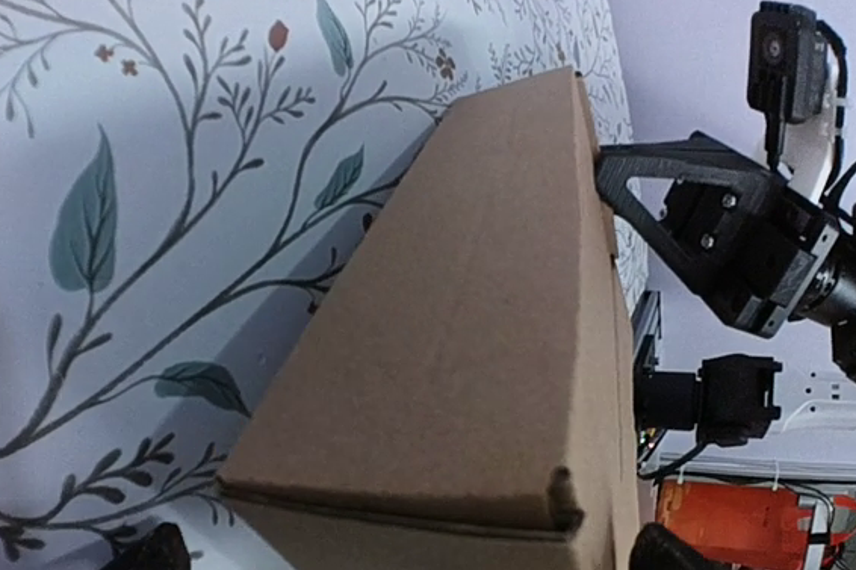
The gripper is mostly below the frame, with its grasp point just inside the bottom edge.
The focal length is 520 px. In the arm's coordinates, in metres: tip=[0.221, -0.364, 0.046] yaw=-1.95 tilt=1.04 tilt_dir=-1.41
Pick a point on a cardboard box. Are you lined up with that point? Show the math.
Cardboard box: pixel (434, 455)
Where the gripper would land, going straight down: (409, 563)
Gap right in the picture ≈ -0.020 m, after correcting for the viewing angle (in raw pixels, the point is right of the landing spot)
Gap up in the picture ≈ 0.031 m
Picture right, in the arm's axes = (cos(yaw), sin(yaw)) = (cos(-1.95), sin(-1.95)) = (-0.370, -0.929)
Picture up, in the arm's axes = (-sin(yaw), cos(yaw)) = (0.929, -0.370)
Move = gap right * picture right + gap up * picture up = -0.020 * (-0.370, -0.929) + 0.031 * (0.929, -0.370) = (0.036, 0.007) m
New position = tip + move = (0.221, -0.364) + (0.036, 0.007) = (0.257, -0.357) m
Length of the move = sqrt(0.036^2 + 0.007^2) = 0.037 m
Lined up (within 0.02 m)? 0.037 >= 0.02, so no
